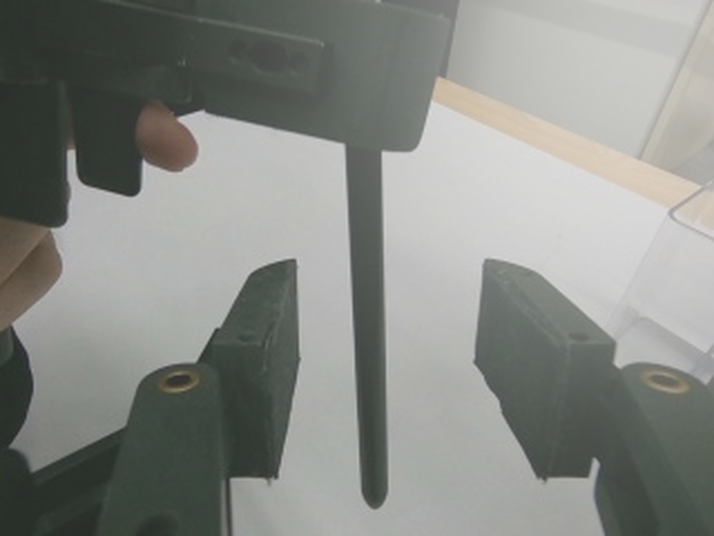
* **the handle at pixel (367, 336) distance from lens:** 8.9 cm
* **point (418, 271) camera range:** 32.6 cm
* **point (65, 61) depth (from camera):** 7.6 cm
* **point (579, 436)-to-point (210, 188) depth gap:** 31.8 cm
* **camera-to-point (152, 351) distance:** 27.2 cm
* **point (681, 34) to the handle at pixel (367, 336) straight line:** 146.2 cm
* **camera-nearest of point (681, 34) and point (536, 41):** point (681, 34)
